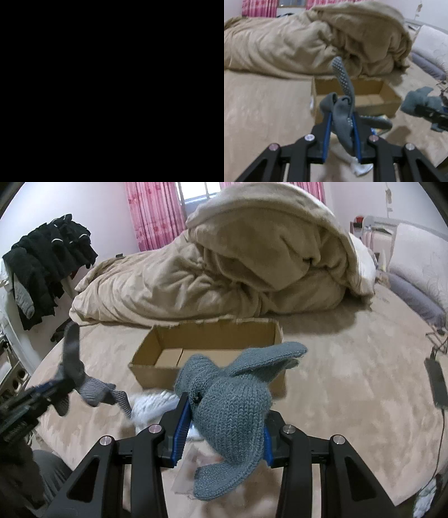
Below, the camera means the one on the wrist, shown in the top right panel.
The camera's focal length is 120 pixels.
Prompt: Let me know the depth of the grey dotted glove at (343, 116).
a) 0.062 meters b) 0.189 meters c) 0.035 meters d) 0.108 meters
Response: d

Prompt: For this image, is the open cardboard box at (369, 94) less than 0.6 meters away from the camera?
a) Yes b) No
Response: a

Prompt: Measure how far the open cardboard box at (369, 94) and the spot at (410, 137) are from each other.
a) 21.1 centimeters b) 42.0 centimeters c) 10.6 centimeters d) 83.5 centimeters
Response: a

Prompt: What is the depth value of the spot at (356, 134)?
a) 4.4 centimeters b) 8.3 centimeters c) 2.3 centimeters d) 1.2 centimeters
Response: b

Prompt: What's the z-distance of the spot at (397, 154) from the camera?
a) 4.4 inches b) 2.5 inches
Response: b

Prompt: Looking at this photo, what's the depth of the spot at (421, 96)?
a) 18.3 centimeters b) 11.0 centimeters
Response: a

